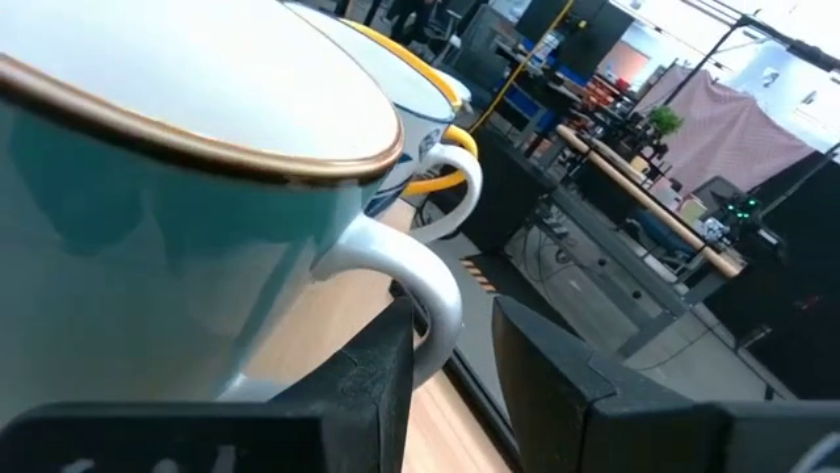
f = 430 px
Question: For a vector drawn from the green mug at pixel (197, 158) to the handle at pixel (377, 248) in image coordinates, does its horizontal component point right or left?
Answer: right

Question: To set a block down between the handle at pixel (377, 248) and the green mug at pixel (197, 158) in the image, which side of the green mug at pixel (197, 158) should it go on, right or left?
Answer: right

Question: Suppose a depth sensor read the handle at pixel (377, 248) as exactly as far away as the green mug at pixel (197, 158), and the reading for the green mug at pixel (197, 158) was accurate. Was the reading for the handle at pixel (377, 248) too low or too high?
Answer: too low

